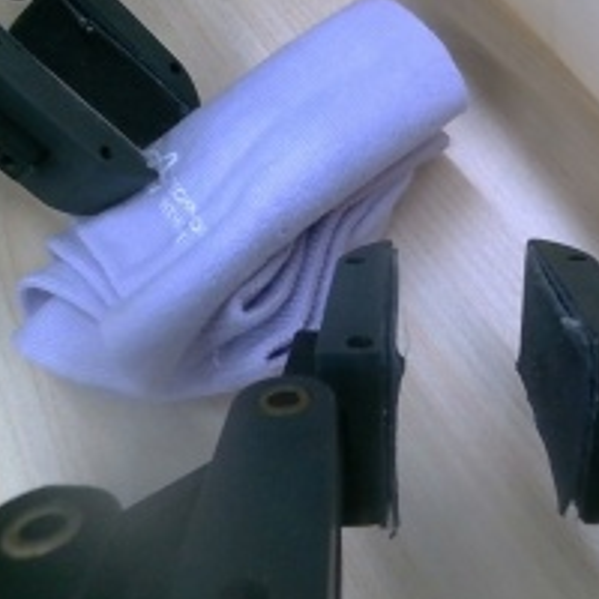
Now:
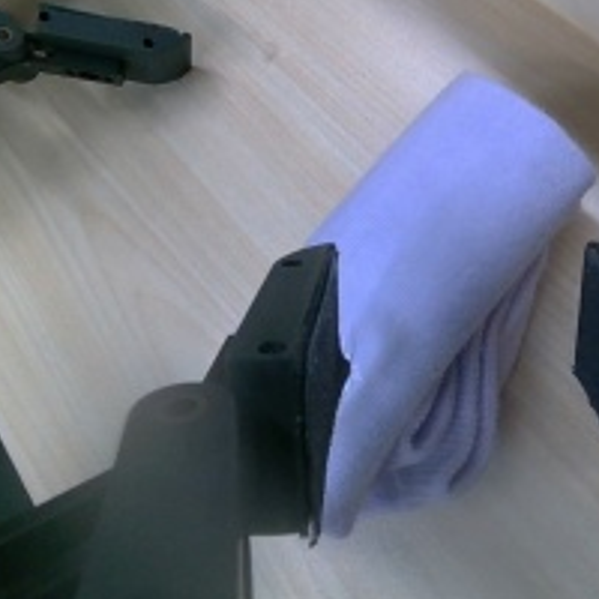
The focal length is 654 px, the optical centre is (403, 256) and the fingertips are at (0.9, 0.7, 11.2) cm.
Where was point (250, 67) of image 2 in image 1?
[202, 0]
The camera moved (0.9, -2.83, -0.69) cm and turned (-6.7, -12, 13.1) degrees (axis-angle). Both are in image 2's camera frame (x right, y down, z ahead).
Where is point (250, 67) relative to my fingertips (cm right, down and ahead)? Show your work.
In image 1: (202, 0)
Lens distortion: small
With the camera's turn undone = (202, 0) rotated by (6.7, 12, -13.1) degrees = (277, -39)
Parallax in y = -39 − 67 = -106 px
Pixels from centre = -39 − 256 = -295 px
Depth = (focal length × move down − pixels from centre × move ahead) / parallax = (654 × (-2.83) − (-295) × (-0.69)) / (-106) = (-1850.82 − 203.55) / (-106) = -2054.37 / (-106) = 19.4 cm
Right of the camera = (x − centre x) × depth / focal length = (250 − 403) × 19.4 / 654 = -4.5 cm
Down from the camera = (y − centre y) × depth / focal length = (67 − 256) × 19.4 / 654 = -5.6 cm
Offset = (right, down, depth) − fingertips = (-4.5, -5.6, 19.4) − (0.9, 0.7, 11.2) = (-5.4, -6.3, 8.2) cm
Between the fingers? no
